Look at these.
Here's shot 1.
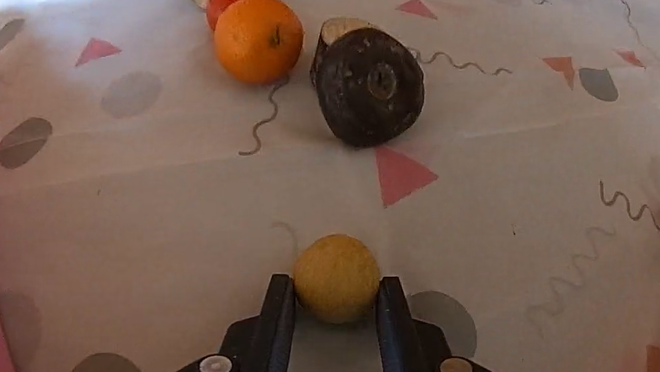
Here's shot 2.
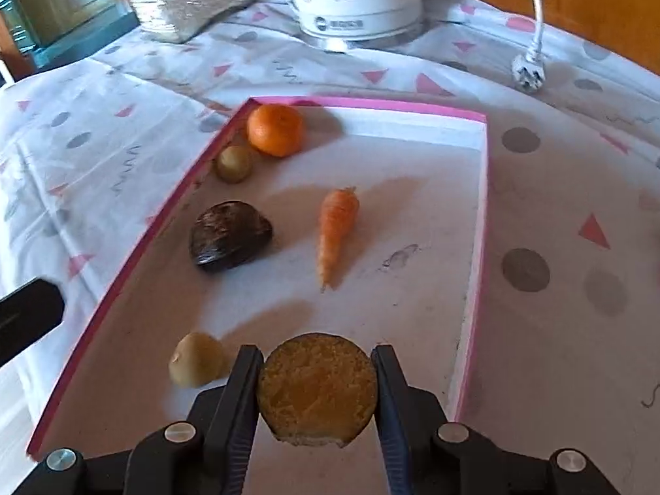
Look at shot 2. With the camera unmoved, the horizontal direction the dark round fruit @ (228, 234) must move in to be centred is right.
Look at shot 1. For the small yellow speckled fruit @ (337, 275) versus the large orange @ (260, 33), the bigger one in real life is the large orange.
